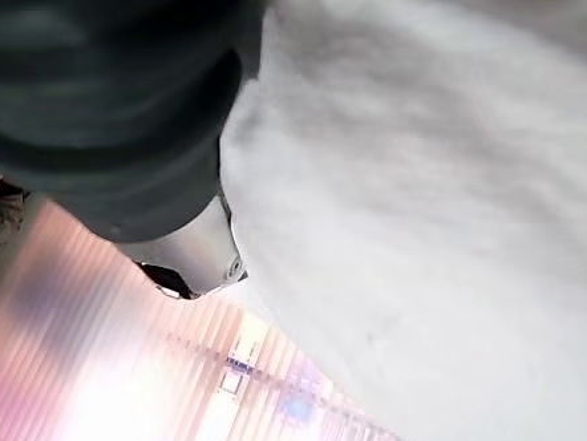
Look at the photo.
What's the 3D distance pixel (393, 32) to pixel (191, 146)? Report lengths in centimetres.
4.3
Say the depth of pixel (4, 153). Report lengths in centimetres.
7.7
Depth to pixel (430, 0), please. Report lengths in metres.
0.073
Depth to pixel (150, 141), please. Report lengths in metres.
0.078
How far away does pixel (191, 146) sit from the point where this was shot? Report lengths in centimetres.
8.3
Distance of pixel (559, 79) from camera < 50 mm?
Nope.
